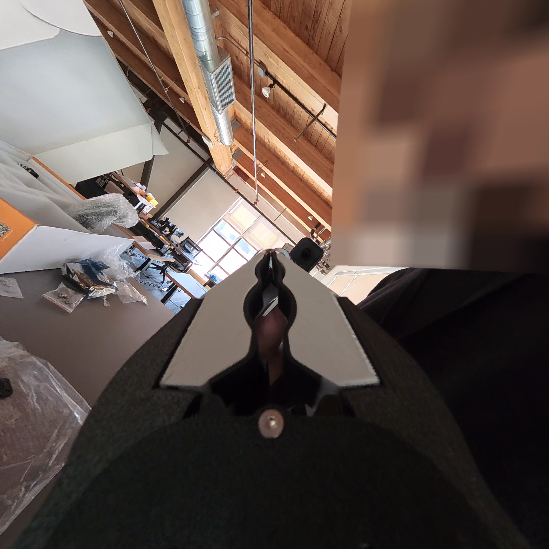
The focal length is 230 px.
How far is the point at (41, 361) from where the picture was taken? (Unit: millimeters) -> 245 mm.
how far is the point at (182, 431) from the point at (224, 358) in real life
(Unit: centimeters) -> 2.2 cm.
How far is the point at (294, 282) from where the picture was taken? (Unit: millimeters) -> 104 mm.
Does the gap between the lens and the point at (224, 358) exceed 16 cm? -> Nope.
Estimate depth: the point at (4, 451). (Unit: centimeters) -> 17.2 cm.
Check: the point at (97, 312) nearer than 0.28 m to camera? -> Nope.
